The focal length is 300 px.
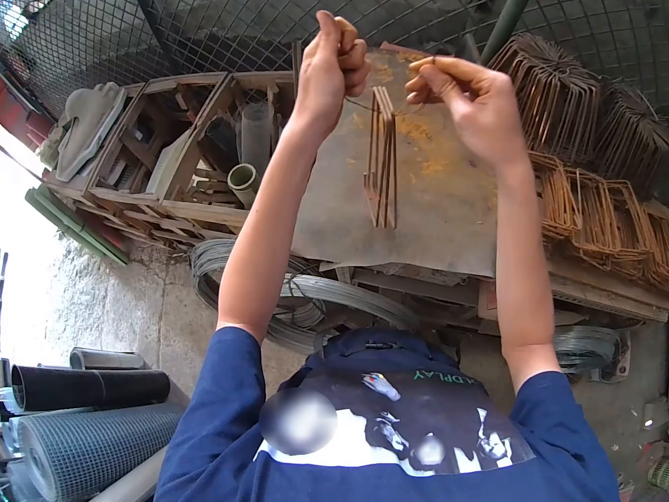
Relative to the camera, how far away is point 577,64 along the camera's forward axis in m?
0.419

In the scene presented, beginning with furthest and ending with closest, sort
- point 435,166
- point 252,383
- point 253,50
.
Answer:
point 253,50 > point 435,166 > point 252,383

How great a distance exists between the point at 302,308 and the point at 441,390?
1.171 metres

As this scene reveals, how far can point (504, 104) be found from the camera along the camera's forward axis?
200 mm

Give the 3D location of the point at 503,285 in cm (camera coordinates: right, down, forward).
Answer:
(19.1, 3.9, 30.5)

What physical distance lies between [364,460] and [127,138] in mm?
1445

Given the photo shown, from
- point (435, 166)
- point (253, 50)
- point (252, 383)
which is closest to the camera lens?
point (252, 383)

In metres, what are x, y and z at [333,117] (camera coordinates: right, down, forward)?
(-0.004, -0.125, 0.263)

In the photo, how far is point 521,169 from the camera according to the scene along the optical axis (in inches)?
8.76

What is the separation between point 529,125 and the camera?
20.07 inches

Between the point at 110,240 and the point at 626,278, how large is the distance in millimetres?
2418

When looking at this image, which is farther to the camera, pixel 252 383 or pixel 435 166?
pixel 435 166

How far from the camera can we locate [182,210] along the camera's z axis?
86.0 centimetres

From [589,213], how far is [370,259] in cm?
49.4

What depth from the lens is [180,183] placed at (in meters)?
0.898

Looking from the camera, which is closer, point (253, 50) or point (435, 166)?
point (435, 166)

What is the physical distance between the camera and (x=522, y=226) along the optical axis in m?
0.246

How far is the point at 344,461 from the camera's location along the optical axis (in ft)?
0.623

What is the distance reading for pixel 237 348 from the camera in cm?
29.1

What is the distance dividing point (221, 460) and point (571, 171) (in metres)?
0.742

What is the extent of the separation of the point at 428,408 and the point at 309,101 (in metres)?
0.320

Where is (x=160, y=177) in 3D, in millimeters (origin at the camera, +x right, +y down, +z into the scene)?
(-820, -338, 1213)

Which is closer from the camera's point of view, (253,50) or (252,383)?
(252,383)
